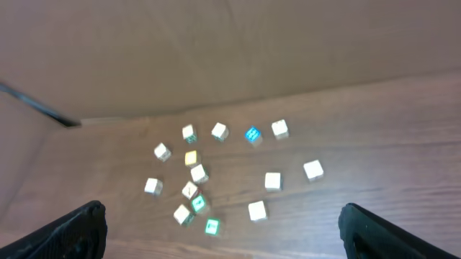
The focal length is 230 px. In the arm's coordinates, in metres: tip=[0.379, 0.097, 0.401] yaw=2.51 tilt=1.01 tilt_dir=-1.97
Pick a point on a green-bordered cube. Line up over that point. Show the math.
Green-bordered cube: pixel (213, 222)
Where the gripper would land: (304, 256)
Error right in the image ~ -0.170 m
Error up in the image ~ 0.061 m
Image right, in the arm's axes = (cos(yaw), sin(yaw)) = (cos(2.51), sin(2.51)) = (-0.807, 0.590)
Image up, in the arm's axes = (-sin(yaw), cos(yaw)) = (-0.590, -0.807)
Move = error right * image right + error up * image up = -0.170 * (-0.807, 0.590) + 0.061 * (-0.590, -0.807) = (0.101, -0.150) m
Target = tip + move = (0.379, 0.097) + (0.101, -0.150) = (0.480, -0.053) m
Distance to move = sqrt(0.101**2 + (-0.150)**2) = 0.181 m
Lined up to begin with (within 0.02 m)? 0.181 >= 0.02, so no
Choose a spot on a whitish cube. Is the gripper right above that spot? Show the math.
Whitish cube: pixel (312, 166)
Where the gripper would land: (304, 256)
Error right in the image ~ 0.042 m
Error up in the image ~ 0.157 m
Image right, in the arm's axes = (cos(yaw), sin(yaw)) = (cos(2.51), sin(2.51)) = (-0.807, 0.590)
Image up, in the arm's axes = (-sin(yaw), cos(yaw)) = (-0.590, -0.807)
Move = error right * image right + error up * image up = 0.042 * (-0.807, 0.590) + 0.157 * (-0.590, -0.807) = (-0.127, -0.102) m
Target = tip + move = (0.379, 0.097) + (-0.127, -0.102) = (0.252, -0.005) m
Distance to move = sqrt((-0.127)**2 + (-0.102)**2) = 0.163 m
Lined up (within 0.02 m)? 0.163 >= 0.02, so no
